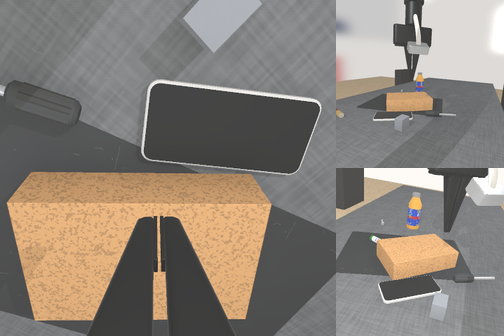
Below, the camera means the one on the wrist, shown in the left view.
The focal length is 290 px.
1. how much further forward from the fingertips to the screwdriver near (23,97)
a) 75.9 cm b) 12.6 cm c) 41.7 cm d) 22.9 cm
b)
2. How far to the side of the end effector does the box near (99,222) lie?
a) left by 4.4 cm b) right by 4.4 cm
a)
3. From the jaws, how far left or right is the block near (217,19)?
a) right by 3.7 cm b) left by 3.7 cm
a)
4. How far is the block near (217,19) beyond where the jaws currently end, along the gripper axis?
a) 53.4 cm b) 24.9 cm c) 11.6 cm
c)
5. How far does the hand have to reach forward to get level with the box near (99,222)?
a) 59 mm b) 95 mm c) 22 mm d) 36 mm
b)
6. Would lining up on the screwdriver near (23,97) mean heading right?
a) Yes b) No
b)
